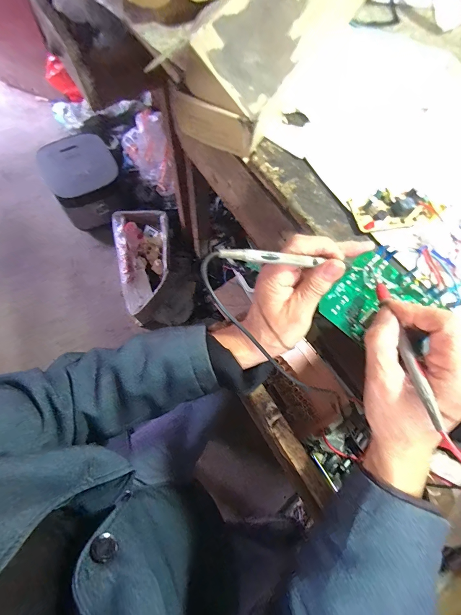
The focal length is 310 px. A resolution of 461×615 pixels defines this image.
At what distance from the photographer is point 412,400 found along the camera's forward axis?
236mm

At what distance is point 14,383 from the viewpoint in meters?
0.32

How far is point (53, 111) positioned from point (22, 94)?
15.3cm

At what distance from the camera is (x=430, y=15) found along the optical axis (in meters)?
0.50

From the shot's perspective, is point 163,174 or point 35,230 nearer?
point 163,174

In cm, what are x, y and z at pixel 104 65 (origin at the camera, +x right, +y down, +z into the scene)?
(-24.3, -46.8, 60.6)

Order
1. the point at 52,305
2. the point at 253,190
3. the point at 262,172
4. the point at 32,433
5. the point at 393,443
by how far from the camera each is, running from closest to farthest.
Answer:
the point at 393,443, the point at 32,433, the point at 262,172, the point at 253,190, the point at 52,305

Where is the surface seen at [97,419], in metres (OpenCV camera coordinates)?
(-0.146, 0.124, 0.346)

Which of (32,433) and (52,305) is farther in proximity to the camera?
(52,305)

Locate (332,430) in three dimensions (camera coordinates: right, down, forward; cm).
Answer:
(13.9, 16.7, 42.7)

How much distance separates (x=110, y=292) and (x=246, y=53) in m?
1.02

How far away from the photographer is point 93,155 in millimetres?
1244

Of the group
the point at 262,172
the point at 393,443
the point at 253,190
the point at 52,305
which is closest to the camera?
the point at 393,443

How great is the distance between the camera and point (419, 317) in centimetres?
24.0

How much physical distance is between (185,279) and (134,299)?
7.91 inches

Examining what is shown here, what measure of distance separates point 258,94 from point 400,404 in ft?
1.16

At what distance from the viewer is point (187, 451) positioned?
1.904 feet

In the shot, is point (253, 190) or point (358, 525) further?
point (253, 190)

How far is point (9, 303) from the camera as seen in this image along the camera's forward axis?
3.799ft

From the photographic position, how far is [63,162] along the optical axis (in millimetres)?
1226

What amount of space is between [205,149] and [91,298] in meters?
0.86

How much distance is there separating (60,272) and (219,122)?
3.644 ft

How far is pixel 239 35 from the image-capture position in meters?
0.34
